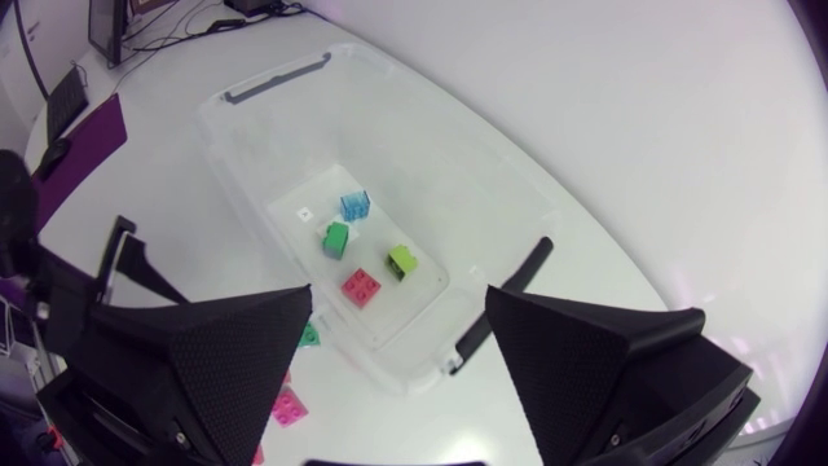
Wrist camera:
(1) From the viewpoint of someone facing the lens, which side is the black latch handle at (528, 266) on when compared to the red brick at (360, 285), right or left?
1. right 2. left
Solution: 2
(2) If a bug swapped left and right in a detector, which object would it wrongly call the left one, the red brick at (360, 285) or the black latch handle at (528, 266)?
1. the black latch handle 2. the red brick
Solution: 1
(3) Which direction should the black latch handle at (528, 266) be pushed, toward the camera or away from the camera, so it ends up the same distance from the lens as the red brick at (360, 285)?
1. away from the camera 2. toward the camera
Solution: 1
